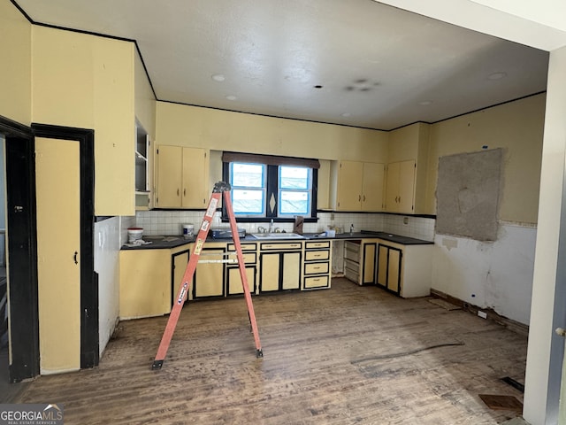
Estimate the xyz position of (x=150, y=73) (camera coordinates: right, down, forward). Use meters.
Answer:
(-1.38, -1.46, 2.92)

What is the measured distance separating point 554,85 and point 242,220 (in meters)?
3.77

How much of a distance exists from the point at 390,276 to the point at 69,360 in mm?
4097

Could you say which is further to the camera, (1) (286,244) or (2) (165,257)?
(1) (286,244)

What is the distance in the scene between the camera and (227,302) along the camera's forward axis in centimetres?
386

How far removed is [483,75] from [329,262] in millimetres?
3011

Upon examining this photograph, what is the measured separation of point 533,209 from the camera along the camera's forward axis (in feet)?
10.2

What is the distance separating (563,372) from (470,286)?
8.49 ft

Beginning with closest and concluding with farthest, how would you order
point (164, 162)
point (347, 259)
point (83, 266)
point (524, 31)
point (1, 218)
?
point (524, 31), point (83, 266), point (1, 218), point (164, 162), point (347, 259)

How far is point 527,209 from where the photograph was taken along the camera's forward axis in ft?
10.4

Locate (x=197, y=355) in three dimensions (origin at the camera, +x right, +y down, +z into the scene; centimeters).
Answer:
(-78, 130, 255)

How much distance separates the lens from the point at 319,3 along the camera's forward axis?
1.80 metres

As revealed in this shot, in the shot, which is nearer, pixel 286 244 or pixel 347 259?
pixel 286 244

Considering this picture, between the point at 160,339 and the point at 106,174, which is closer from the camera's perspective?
the point at 106,174

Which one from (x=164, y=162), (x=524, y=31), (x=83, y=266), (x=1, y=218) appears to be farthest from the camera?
(x=164, y=162)

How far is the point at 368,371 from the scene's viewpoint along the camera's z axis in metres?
2.39

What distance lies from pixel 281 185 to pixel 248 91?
177 centimetres

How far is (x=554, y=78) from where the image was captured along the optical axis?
1.75 meters

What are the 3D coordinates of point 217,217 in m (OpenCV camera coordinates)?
(-1.02, 0.08, 4.38)

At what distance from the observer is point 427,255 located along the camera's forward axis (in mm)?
4355

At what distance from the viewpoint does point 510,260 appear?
3.33 metres

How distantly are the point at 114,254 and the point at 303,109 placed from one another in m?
3.01

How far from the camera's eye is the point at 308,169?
4.94 meters
